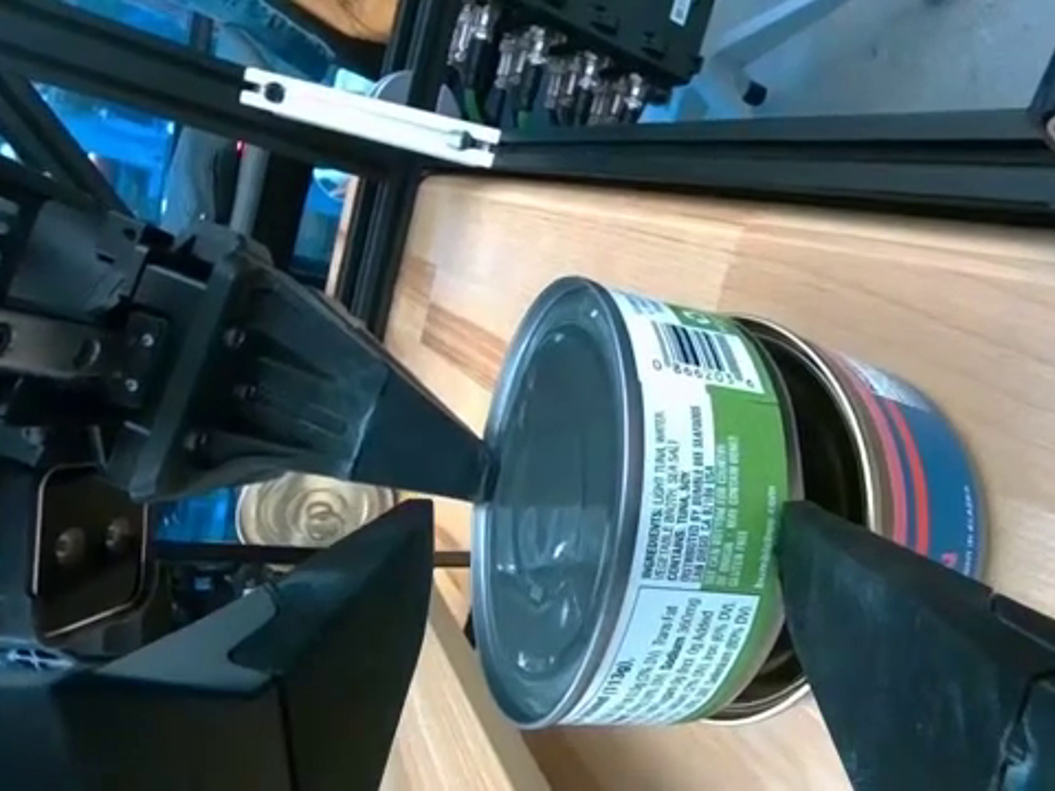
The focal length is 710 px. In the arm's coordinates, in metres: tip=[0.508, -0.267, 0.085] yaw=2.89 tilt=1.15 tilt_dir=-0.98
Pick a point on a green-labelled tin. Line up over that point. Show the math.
Green-labelled tin: pixel (651, 528)
Going straight down, the gripper lands at: (624, 528)
Offset right in the picture ≈ 0.003 m
Offset up in the picture ≈ 0.000 m
Picture right, in the arm's axes = (cos(yaw), sin(yaw)) = (cos(2.89), sin(2.89)) = (-0.969, 0.249)
Picture up, in the arm's axes = (-sin(yaw), cos(yaw)) = (-0.249, -0.969)
Move = offset right × picture right + offset up × picture up = 0.003 × (-0.969, 0.249) + 0.000 × (-0.249, -0.969) = (-0.003, 0.001) m
New position = tip + move = (0.508, -0.267) + (-0.003, 0.001) = (0.505, -0.266) m
Length of the move = √((-0.003)² + 0.001²) = 0.003 m
Already lined up (within 0.02 m)? 0.003 < 0.02, so yes
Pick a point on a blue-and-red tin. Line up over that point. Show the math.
Blue-and-red tin: pixel (902, 475)
Going straight down, the gripper lands at: (624, 528)
Offset right in the picture ≈ 0.010 m
Offset up in the picture ≈ 0.013 m
Picture right, in the arm's axes = (cos(yaw), sin(yaw)) = (cos(2.89), sin(2.89)) = (-0.969, 0.249)
Picture up, in the arm's axes = (-sin(yaw), cos(yaw)) = (-0.249, -0.969)
Move = offset right × picture right + offset up × picture up = 0.010 × (-0.969, 0.249) + 0.013 × (-0.249, -0.969) = (-0.013, -0.010) m
New position = tip + move = (0.508, -0.267) + (-0.013, -0.010) = (0.495, -0.277) m
Length of the move = √((-0.013)² + (-0.010)²) = 0.016 m
Already lined up (within 0.02 m)? 0.016 < 0.02, so yes
